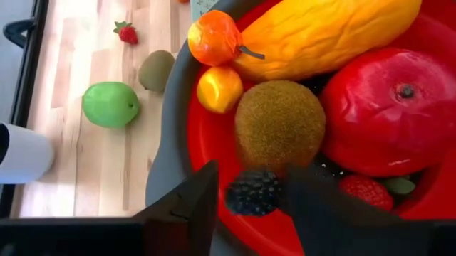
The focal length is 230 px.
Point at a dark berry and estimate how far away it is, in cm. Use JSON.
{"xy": [253, 191], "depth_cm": 10.0}
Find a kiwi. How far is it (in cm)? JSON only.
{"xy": [279, 127], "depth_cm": 12.4}
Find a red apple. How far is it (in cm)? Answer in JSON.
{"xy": [388, 107], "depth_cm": 11.6}
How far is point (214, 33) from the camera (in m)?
0.13
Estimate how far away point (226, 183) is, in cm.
14.8
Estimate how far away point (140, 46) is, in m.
0.45
